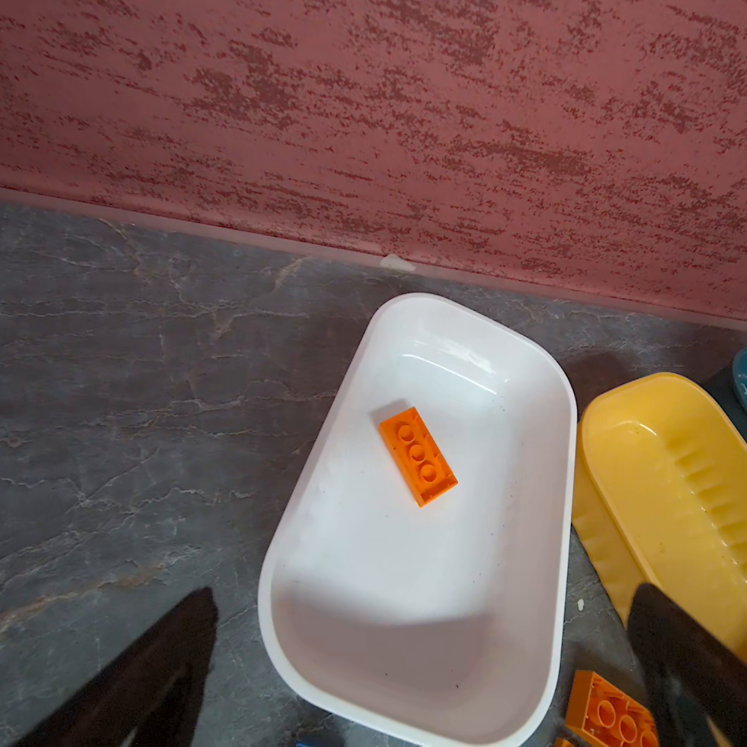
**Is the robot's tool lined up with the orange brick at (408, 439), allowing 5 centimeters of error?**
no

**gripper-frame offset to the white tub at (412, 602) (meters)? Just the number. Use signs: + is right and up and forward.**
[-0.004, -0.161, 0.120]

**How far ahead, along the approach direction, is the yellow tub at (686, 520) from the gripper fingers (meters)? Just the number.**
0.213

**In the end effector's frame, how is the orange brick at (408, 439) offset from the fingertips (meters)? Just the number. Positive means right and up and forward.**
[-0.007, -0.095, 0.197]

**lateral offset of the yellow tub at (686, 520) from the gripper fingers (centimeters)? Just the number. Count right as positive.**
23.7

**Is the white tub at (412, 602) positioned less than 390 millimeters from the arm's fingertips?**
yes

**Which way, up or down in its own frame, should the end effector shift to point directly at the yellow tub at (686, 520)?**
down

